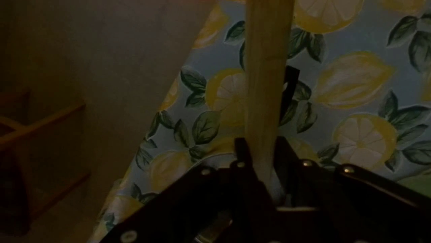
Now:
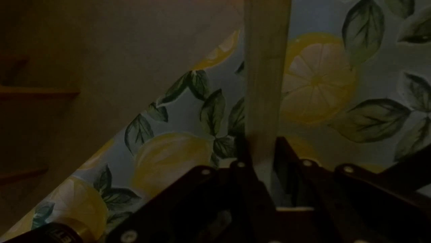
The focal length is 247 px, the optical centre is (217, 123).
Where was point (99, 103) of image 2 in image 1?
[105, 106]
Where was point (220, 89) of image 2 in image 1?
[180, 119]
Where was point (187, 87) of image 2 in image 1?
[160, 124]
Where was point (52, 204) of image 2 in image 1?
[112, 213]
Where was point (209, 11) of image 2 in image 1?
out of view
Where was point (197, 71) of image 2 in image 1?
[162, 112]
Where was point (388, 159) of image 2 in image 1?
[293, 131]
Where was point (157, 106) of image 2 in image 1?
[147, 139]
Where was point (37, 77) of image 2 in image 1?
[45, 103]
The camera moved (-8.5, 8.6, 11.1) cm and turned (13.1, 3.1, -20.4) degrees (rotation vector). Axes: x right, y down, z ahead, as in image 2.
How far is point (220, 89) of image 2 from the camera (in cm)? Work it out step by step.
Same point in image 1: (180, 119)
Lens distortion: small
With the camera's turn undone = (180, 119) rotated by (-13.1, -3.1, 20.4) degrees = (159, 160)
Parallax in y = 160 - 89 = 71 px
Pixels from centre = 160 - 123 = 37 px
Depth = (focal length * move down - pixels from centre * move ahead) / parallax = (247 * 8.6 - 37 * 11.1) / 71 = (2124.2 - 410.7) / 71 = 1713.5 / 71 = 24.1 cm
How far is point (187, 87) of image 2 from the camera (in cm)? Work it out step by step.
Same point in image 1: (160, 124)
Lens distortion: small
With the camera's turn undone = (160, 124) rotated by (-13.1, -3.1, 20.4) degrees = (138, 157)
Parallax in y = 157 - 87 = 70 px
Pixels from centre = 157 - 123 = 34 px
Depth = (focal length * move down - pixels from centre * move ahead) / parallax = (247 * 8.6 - 34 * 11.1) / 70 = (2124.2 - 377.4) / 70 = 1746.8 / 70 = 25.0 cm
